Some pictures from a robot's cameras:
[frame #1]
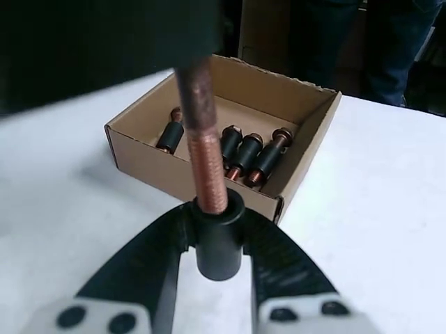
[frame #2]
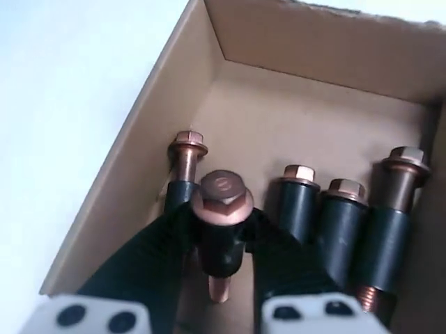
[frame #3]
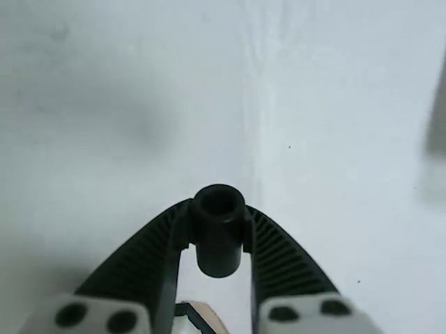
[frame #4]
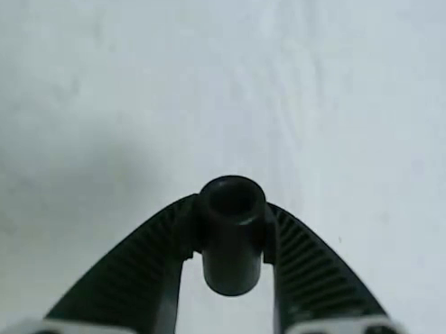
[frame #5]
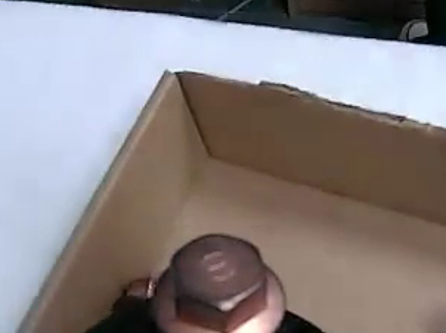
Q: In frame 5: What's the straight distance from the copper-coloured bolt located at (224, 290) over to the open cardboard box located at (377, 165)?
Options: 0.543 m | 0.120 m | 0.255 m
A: 0.120 m
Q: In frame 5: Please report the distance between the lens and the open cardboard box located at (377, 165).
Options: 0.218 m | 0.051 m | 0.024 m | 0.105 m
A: 0.218 m
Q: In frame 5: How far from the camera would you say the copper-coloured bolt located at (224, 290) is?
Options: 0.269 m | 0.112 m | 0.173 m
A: 0.112 m
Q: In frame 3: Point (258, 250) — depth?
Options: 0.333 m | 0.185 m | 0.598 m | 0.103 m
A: 0.103 m
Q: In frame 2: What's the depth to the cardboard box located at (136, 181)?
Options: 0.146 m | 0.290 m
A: 0.146 m
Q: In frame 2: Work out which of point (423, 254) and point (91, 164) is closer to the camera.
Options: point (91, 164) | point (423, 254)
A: point (423, 254)
